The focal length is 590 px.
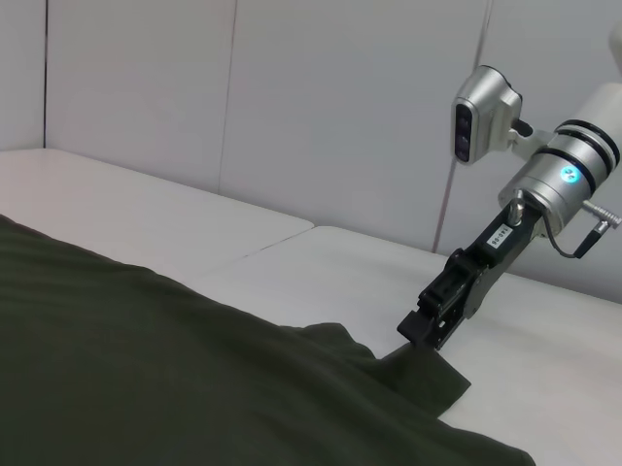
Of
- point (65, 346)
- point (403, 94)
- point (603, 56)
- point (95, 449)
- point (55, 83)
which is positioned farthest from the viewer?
point (55, 83)

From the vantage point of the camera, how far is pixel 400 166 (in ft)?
2.85

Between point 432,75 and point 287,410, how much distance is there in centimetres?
56.1

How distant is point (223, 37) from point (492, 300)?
0.59 metres

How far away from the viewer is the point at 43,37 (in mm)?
1086

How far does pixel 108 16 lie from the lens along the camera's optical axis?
40.80 inches

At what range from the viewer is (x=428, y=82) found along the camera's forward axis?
32.55 inches

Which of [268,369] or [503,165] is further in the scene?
[503,165]

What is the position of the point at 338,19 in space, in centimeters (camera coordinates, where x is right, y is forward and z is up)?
(5.0, 86.7, 31.7)

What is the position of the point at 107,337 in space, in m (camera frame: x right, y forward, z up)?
(-0.161, 0.489, -0.082)

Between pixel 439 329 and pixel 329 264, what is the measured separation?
260 mm

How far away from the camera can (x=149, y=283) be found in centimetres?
59.3

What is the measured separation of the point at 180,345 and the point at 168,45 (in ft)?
2.19

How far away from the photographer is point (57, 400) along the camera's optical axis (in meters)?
0.40

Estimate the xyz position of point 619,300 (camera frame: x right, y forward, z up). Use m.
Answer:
(0.413, 0.783, -0.083)

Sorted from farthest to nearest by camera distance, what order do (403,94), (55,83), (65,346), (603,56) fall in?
(55,83) → (403,94) → (603,56) → (65,346)

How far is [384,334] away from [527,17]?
18.12 inches

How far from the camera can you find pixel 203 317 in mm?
541

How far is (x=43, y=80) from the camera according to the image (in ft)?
3.63

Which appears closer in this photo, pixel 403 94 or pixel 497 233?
pixel 497 233

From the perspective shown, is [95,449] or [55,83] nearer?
[95,449]

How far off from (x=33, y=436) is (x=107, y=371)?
0.274ft

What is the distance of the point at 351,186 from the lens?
910 millimetres
